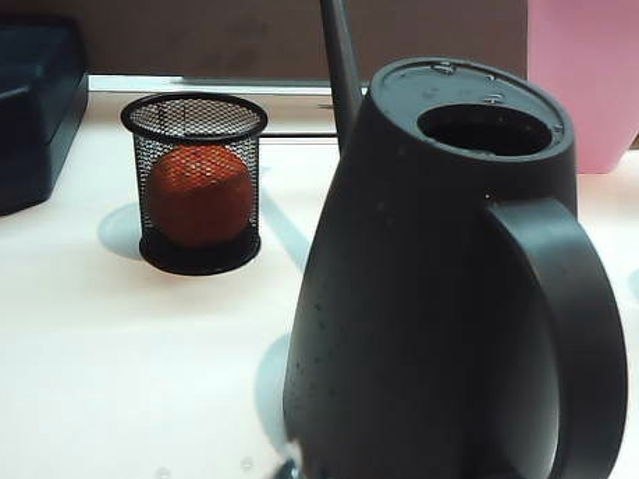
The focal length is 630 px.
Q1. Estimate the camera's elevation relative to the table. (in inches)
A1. approx. 9.7 inches

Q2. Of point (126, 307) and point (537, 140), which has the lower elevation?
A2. point (126, 307)

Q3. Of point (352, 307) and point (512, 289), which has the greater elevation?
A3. point (512, 289)

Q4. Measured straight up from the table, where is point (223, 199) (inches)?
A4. approx. 2.0 inches

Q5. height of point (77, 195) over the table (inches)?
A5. approx. 0.0 inches

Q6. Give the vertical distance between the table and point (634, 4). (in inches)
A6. approx. 6.5 inches

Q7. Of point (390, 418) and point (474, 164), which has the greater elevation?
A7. point (474, 164)

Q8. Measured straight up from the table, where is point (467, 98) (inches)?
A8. approx. 6.6 inches

